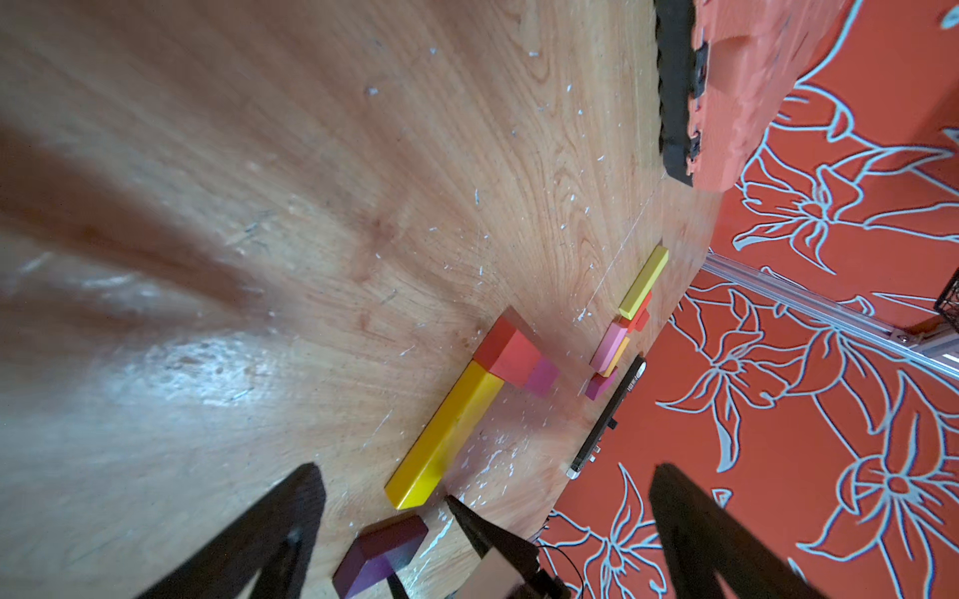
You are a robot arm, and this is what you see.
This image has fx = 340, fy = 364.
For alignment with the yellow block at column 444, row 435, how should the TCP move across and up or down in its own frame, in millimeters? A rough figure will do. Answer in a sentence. In the gripper's frame, pointing the fingers straight at the yellow block at column 444, row 435 calls for a shift of 24 millimeters to the left and 75 millimeters down.
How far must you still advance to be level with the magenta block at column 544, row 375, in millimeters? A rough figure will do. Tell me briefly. About 154 millimeters along the axis.
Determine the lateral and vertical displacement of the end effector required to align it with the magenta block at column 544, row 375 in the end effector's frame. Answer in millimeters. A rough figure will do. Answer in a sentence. It's 49 millimeters to the right and 95 millimeters down in the gripper's frame.
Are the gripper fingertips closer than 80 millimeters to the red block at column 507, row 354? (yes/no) no
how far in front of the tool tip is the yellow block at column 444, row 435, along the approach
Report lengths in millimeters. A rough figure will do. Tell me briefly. 80 millimeters more.
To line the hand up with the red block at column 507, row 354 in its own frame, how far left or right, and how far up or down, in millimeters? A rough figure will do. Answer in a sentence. The in-plane displacement from the gripper axis to the red block at column 507, row 354 amounts to 14 millimeters to the right and 39 millimeters down.
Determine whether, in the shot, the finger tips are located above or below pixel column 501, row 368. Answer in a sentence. In the shot, the finger tips are below pixel column 501, row 368.
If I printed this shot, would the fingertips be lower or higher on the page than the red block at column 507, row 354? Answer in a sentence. The fingertips are lower in the shot.
